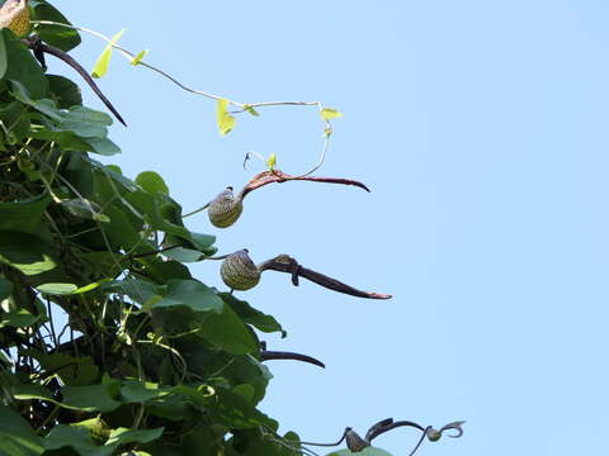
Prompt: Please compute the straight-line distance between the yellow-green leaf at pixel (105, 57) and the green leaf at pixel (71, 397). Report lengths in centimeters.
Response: 33.8 cm

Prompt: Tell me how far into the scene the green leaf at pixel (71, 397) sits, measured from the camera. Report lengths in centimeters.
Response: 139.5 cm

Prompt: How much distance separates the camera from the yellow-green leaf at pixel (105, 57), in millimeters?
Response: 1538 mm

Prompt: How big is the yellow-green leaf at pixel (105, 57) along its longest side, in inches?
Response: 2.0 in

